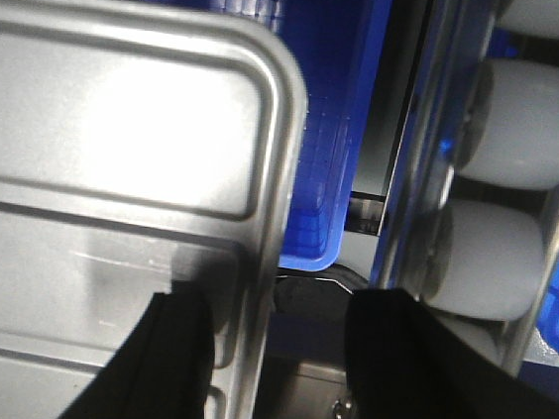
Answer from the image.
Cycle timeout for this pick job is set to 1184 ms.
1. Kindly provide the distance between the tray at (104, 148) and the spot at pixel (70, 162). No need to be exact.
approximately 10 millimeters
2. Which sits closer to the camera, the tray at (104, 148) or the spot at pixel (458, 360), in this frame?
the spot at pixel (458, 360)
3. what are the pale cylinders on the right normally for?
Rolling items along
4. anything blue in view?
Yes, a blue bin-like part
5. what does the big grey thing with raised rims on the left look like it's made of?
It looks like moulded plastic.
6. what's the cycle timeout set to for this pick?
The cycle timeout is 1184 ms.
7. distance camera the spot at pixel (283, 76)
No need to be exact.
approximately 97 millimeters
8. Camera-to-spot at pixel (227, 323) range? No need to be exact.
approximately 114 millimeters
